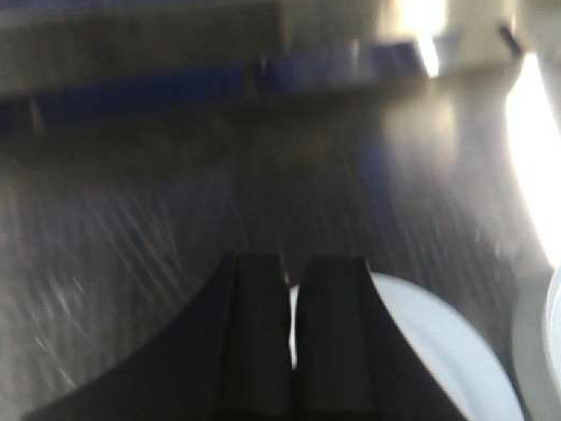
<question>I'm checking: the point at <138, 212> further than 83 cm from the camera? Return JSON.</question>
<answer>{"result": false}</answer>
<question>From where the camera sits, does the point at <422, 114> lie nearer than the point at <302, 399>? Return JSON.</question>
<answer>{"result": false}</answer>
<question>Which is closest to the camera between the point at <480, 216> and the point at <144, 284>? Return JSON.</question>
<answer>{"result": "point at <144, 284>"}</answer>
